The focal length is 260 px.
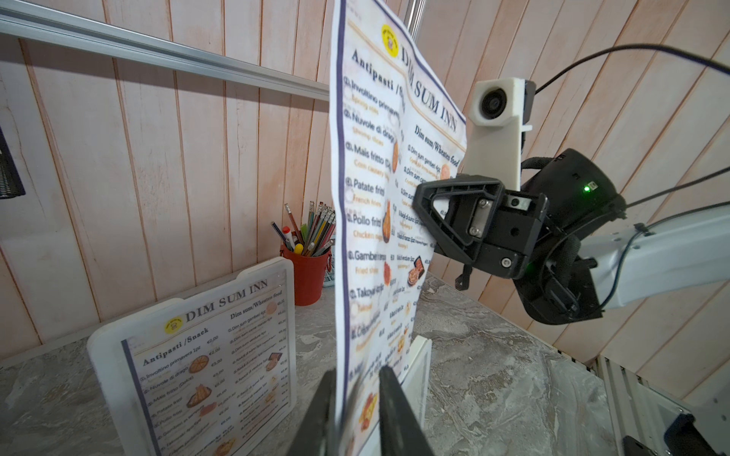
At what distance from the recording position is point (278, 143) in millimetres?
556

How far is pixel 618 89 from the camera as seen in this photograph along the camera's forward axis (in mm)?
508

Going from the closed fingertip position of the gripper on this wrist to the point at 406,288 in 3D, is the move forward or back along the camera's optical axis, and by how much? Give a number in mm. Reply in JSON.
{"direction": "forward", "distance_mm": 77}

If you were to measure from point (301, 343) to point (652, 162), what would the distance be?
0.749 meters

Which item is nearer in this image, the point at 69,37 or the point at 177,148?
the point at 69,37

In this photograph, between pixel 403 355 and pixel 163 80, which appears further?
pixel 163 80

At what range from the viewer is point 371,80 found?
0.322 ft

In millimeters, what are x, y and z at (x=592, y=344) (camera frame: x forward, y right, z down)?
(621, 572, 253)

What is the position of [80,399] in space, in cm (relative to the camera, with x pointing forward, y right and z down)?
(31.4, -34.4, 19.2)

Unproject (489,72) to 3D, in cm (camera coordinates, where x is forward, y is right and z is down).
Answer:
(62.6, 32.3, -37.0)

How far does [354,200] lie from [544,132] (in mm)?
693

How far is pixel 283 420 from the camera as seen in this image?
1.130ft

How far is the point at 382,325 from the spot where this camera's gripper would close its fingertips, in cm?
3.8

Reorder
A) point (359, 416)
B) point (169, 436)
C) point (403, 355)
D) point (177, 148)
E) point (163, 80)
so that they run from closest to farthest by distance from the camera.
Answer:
point (359, 416)
point (403, 355)
point (169, 436)
point (163, 80)
point (177, 148)

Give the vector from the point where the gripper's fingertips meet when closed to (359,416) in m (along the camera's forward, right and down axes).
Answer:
(0.007, 0.000, 0.018)

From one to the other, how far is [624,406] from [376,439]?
2.190 feet

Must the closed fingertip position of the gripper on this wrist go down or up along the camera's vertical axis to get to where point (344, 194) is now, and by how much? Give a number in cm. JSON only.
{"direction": "up", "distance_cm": 6.3}

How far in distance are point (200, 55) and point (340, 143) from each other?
39.6cm

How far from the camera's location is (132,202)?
39.5cm

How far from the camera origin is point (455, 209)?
0.206 m

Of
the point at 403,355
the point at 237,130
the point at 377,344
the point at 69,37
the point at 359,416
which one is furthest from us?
the point at 237,130

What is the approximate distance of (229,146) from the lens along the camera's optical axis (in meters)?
0.480

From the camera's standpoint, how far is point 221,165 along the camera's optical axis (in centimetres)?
48.2

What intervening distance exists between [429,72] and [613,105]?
627 mm

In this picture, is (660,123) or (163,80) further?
(660,123)

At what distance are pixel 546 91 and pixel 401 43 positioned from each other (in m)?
0.656

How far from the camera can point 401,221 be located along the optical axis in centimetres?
15.7
